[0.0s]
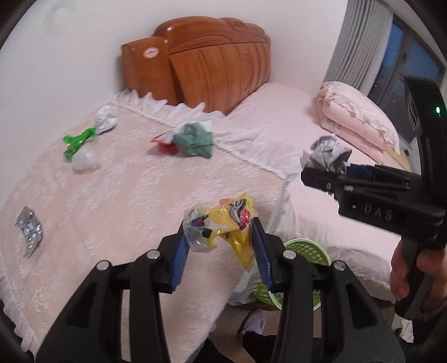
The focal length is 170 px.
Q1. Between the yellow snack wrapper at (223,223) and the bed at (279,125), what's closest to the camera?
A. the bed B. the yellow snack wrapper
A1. B.

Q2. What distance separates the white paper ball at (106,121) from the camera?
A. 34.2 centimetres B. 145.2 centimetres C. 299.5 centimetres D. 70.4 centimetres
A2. A.

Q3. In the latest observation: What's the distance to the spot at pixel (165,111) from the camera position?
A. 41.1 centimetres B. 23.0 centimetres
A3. A.

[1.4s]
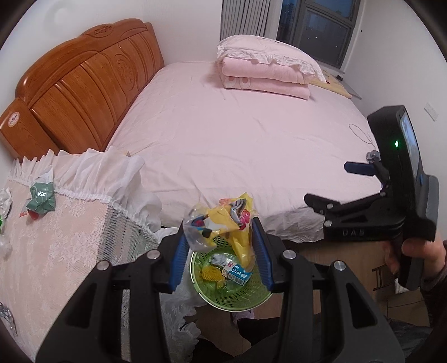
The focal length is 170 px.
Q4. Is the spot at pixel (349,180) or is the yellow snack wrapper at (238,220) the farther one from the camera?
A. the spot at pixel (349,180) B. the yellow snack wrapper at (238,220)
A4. A.

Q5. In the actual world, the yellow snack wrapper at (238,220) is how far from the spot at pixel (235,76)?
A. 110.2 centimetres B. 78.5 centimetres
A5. A.

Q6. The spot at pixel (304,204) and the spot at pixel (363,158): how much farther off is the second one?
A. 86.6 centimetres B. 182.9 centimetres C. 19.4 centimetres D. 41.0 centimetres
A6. C.

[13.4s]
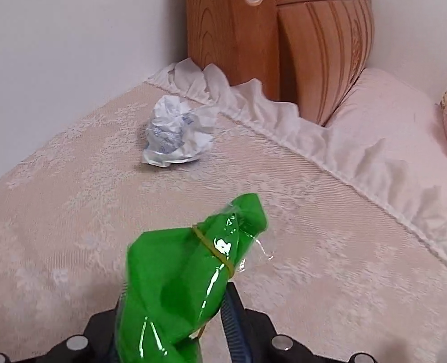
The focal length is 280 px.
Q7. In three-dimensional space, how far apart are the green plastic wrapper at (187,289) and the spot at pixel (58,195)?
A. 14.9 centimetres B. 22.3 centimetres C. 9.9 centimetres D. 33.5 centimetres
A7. B.

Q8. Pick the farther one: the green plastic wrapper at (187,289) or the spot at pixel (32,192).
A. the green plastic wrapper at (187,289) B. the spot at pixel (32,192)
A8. B.

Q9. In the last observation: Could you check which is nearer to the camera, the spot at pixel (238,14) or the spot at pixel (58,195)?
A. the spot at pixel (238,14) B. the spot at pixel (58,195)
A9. B.

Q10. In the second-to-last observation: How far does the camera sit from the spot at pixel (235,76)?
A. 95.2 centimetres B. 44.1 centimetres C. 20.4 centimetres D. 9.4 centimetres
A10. A.

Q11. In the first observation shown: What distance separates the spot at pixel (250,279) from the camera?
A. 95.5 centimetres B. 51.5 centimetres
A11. B.

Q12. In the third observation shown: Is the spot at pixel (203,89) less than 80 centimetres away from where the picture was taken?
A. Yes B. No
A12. A.

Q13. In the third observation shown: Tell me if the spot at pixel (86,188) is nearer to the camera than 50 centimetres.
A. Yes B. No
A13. A.

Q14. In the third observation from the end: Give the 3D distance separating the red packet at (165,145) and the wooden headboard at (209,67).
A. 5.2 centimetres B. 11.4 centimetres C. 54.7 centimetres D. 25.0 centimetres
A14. C.

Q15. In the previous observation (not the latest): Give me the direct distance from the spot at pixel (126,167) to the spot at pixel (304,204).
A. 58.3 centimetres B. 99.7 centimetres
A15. A.

